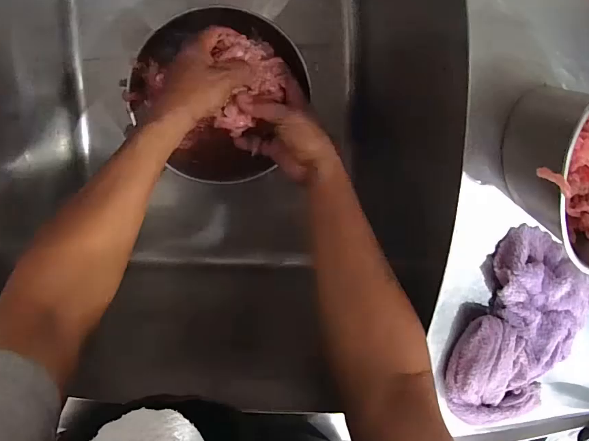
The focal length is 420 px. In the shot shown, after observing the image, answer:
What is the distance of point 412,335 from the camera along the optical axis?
0.329m

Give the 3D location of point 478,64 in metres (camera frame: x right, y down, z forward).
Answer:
(0.149, -0.116, 0.283)

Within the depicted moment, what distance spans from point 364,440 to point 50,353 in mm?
253

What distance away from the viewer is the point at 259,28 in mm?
476

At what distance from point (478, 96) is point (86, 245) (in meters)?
0.332

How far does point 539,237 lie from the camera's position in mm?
335

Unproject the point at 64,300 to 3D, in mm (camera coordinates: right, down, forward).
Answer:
(-172, 60, 279)

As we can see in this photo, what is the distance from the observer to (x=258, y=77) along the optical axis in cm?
43.8

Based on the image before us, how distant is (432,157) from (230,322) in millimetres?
329

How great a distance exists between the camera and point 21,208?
35.9 cm

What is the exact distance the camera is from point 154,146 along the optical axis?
1.179ft

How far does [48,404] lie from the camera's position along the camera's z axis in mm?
209

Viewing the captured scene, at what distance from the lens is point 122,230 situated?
0.338 metres

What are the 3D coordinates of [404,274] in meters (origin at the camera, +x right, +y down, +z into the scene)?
(0.143, 0.063, 0.522)

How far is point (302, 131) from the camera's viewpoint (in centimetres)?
39.9
